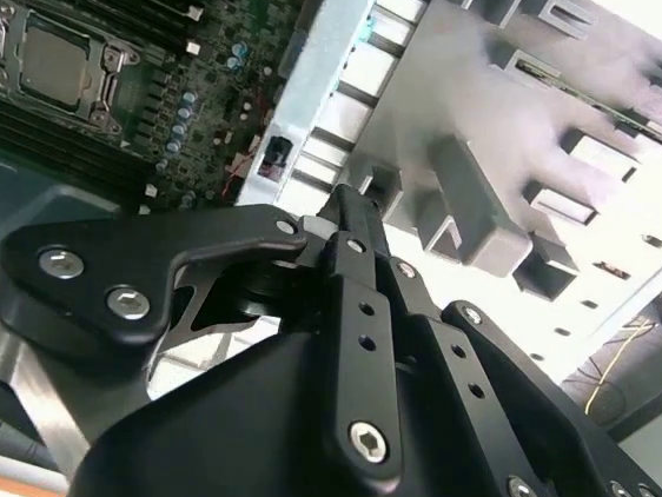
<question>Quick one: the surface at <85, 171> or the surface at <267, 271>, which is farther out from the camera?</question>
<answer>surface at <85, 171></answer>
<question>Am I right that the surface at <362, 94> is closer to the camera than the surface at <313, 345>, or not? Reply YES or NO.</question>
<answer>NO.</answer>
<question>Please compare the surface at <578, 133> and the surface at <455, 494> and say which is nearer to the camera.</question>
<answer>surface at <455, 494></answer>
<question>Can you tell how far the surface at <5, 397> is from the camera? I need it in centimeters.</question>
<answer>8.0</answer>
